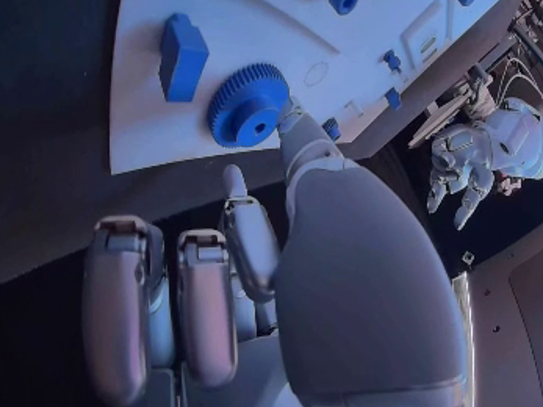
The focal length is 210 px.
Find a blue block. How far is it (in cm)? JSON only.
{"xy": [182, 55], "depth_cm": 6.2}
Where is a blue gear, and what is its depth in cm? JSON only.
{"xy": [248, 107], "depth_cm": 12.4}
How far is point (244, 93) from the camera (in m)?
0.120
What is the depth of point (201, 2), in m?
0.072
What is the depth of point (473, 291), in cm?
194.2
